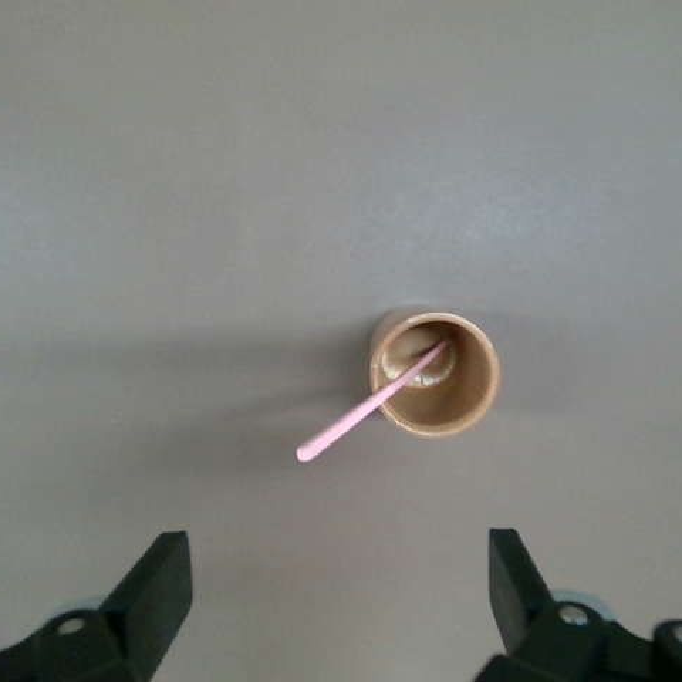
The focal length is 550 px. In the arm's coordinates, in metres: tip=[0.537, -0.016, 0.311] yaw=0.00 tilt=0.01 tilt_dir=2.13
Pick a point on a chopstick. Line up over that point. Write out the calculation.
Chopstick: pixel (364, 407)
Spot straight below the gripper: (355, 424)
Gap right in the image ≈ 0.005 m
Gap up in the image ≈ 0.007 m
Image right, in the arm's axes = (cos(yaw), sin(yaw)) = (cos(0.00), sin(0.00)) = (1.000, 0.000)
Image up, in the arm's axes = (-sin(yaw), cos(yaw)) = (0.000, 1.000)
Move = gap right × image right + gap up × image up = 0.005 × (1.000, 0.000) + 0.007 × (0.000, 1.000) = (0.005, 0.007) m
Target = tip + move = (0.537, -0.016) + (0.005, 0.007) = (0.542, -0.009) m
Length of the move = √(0.005² + 0.007²) = 0.009 m
Lined up to begin with (within 0.02 m)? 0.009 < 0.02, so yes
